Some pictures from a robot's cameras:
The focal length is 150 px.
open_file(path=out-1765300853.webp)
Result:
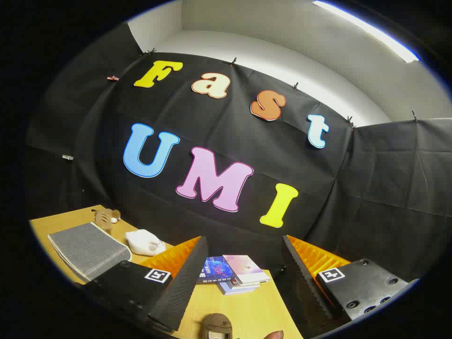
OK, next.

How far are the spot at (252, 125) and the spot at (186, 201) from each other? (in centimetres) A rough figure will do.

Just about 61 cm.

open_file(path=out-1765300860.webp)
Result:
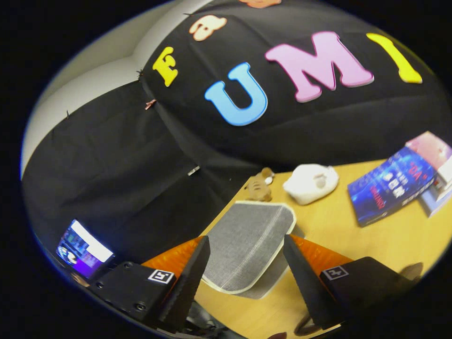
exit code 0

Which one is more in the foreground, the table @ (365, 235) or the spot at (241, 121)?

Looks like the table @ (365, 235).

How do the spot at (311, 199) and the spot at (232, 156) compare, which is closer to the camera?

The spot at (311, 199), it seems.

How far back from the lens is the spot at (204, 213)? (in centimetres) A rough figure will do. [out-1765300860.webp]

Roughly 109 cm.

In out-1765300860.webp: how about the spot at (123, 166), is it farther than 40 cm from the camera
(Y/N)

Y

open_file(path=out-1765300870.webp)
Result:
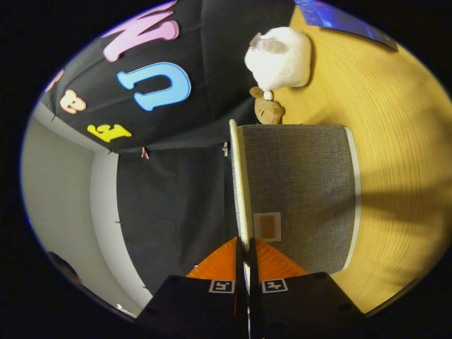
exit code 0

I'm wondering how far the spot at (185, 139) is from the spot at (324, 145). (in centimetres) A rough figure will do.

It comes to 105 cm.

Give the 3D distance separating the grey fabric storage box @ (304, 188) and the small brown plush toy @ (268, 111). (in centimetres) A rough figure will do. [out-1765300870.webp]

42 cm

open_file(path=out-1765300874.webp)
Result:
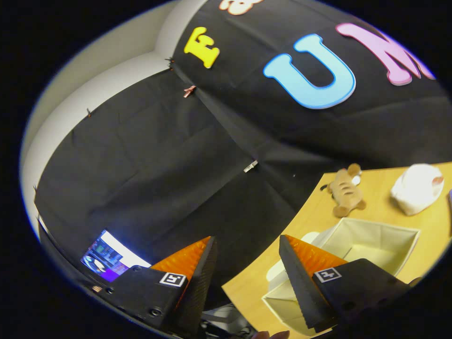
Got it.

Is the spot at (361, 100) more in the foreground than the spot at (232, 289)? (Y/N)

Y

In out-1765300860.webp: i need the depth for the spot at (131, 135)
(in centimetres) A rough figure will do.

About 96 cm from the camera.

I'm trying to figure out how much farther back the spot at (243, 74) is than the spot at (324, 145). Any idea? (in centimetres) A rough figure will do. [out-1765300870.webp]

About 36 cm further away.

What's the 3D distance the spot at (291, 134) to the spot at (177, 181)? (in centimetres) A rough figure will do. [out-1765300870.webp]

Somewhere around 105 cm.

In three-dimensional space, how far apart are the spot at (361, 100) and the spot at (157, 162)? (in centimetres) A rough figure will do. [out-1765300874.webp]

Around 99 cm.

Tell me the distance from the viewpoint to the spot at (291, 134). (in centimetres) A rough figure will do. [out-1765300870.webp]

Close to 17 cm.

